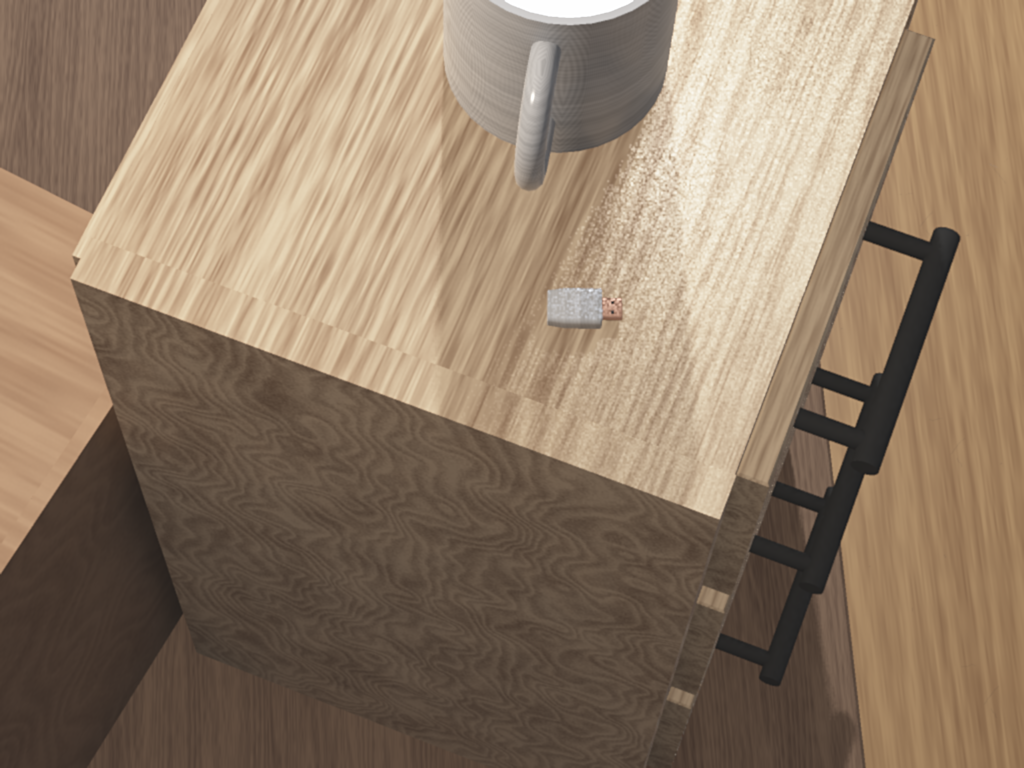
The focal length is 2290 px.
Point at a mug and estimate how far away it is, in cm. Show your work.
Position in the image: (557, 63)
Opposite edges: (455, 95), (658, 95)
Size in pixels = 658 - 455 = 203 px
Actual size ≈ 7.2 cm
Depth = focal length * actual size / size in pixels = 2290 * 7.2 / 203 = 81.2 cm
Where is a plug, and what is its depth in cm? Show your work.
Position in the image: (581, 308)
Opposite edges: (547, 308), (621, 308)
Size in pixels = 621 - 547 = 74 px
Actual size ≈ 2.5 cm
Depth = focal length * actual size / size in pixels = 2290 * 2.5 / 74 = 77.4 cm
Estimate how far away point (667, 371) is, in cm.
77.8
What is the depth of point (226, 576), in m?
1.035
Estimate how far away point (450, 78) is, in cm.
81.5
